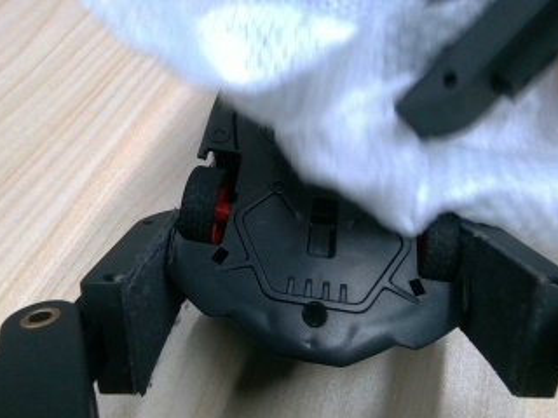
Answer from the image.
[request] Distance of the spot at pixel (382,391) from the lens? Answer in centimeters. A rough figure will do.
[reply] 10 centimeters
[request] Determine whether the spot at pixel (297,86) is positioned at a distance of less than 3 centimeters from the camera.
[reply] No
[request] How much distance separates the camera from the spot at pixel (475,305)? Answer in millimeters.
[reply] 76 millimeters
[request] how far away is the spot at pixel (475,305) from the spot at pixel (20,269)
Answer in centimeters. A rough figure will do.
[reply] 13 centimeters
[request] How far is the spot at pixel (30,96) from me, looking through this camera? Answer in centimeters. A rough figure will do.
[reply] 16 centimeters
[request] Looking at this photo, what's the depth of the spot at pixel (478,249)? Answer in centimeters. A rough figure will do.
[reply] 7 centimeters
